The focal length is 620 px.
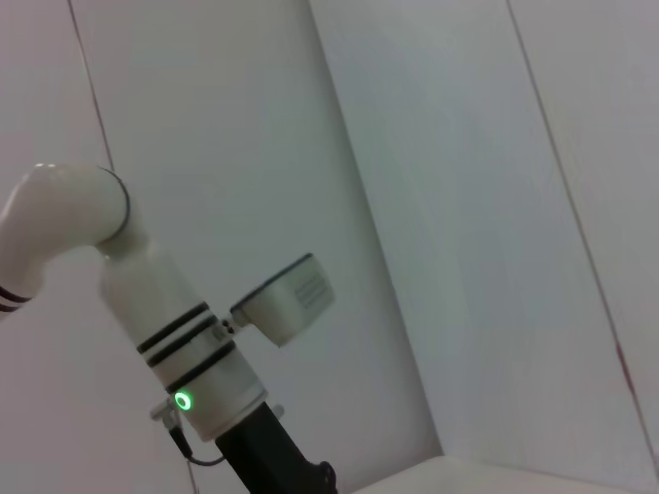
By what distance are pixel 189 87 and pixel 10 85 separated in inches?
9.93

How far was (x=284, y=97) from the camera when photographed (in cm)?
105.2

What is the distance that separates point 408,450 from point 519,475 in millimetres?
240

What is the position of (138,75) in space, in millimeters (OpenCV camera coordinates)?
(-304, -266, 965)

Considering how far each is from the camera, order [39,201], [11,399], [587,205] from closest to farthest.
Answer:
[39,201], [587,205], [11,399]

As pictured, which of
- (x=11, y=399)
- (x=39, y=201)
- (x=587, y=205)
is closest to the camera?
(x=39, y=201)

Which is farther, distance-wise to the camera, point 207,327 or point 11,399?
point 11,399

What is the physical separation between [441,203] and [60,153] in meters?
0.55

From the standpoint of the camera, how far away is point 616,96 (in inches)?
23.47

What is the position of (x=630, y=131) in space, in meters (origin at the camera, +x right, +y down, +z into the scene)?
(0.275, -0.110, 0.588)

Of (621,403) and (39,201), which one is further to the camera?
(621,403)

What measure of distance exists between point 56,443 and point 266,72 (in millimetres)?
645

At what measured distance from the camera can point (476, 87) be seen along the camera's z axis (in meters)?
0.77

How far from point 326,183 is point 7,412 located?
57.9 cm

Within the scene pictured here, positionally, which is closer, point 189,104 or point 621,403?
point 621,403

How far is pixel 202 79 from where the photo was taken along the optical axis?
1.00m

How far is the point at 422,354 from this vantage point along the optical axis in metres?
0.99

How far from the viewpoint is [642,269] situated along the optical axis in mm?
604

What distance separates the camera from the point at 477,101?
772 millimetres

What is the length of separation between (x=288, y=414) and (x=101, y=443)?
0.886 feet

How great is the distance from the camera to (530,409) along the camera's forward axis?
30.74 inches

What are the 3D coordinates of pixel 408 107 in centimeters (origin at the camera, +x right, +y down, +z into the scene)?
(10.4, -20.4, 90.3)

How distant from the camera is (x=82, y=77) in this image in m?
0.94
